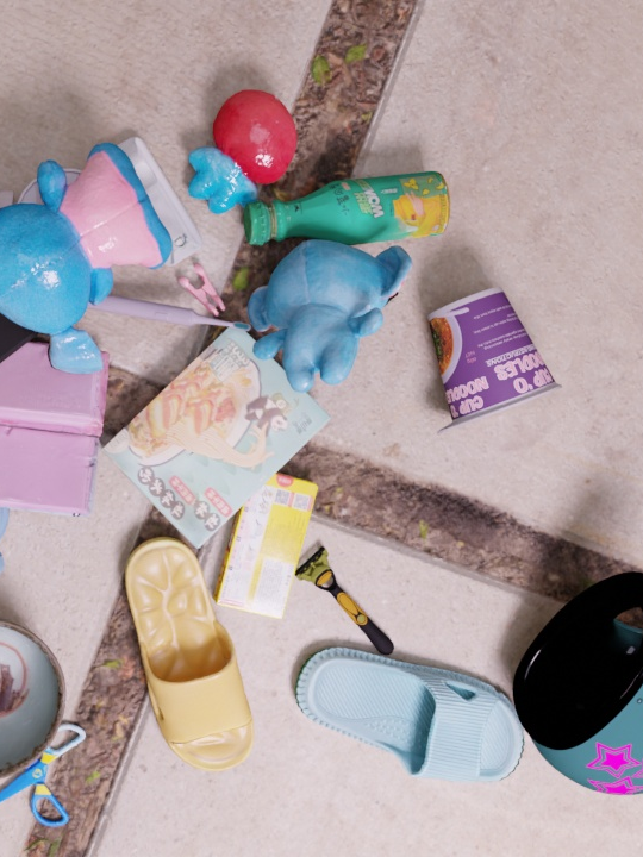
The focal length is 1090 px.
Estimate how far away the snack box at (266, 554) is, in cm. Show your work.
Opposite edges: (284, 474), (247, 612)
Physical size across the line of sight ≈ 15.3 cm
Size in pixels = √((284 − 247)² + (612 − 474)²) = 143 px
Depth = focal length × physical size ÷ size in pixels = 1090 × 15.3 ÷ 143 = 116.6 cm
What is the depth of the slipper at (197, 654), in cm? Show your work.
Opposite edges: (157, 538), (216, 770)
Physical size across the line of sight ≈ 25.0 cm
Size in pixels = √((216 − 157)² + (770 − 538)²) = 239 px
Depth = focal length × physical size ÷ size in pixels = 1090 × 25.0 ÷ 239 = 114.0 cm
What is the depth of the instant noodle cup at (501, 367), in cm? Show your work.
Opposite edges: (444, 428), (559, 385)
Physical size across the line of sight ≈ 12.9 cm
Size in pixels = √((559 − 444)² + (428 − 385)²) = 123 px
Depth = focal length × physical size ÷ size in pixels = 1090 × 12.9 ÷ 123 = 114.3 cm
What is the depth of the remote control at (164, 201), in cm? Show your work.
Opposite edges: (134, 136), (185, 259)
Physical size across the line of sight ≈ 13.8 cm
Size in pixels = √((185 − 134)² + (259 − 136)²) = 133 px
Depth = focal length × physical size ÷ size in pixels = 1090 × 13.8 ÷ 133 = 113.1 cm
